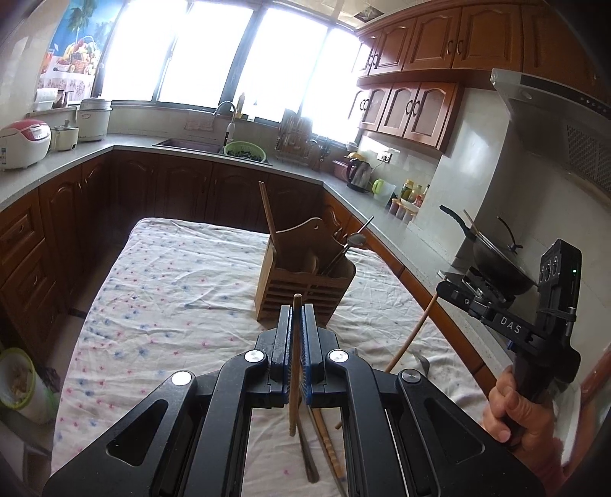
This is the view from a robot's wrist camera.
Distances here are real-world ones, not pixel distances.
distance from pixel <204, 320> to pixel <135, 157> is roughly 131.5 cm
Comparing how far pixel <220, 289> and pixel <131, 171> are from the camera, the farther is pixel <131, 171>.
From pixel <131, 171> to pixel <212, 148> it is 64.9 cm.
Looking through the camera, pixel <187, 67> is about 143.6 cm away.
Along the optical axis, pixel <135, 157> is offset behind pixel <427, 87> by 17.0 cm.
Looking at pixel <212, 148> and pixel <204, 320>, the camera sits closer to pixel <204, 320>.
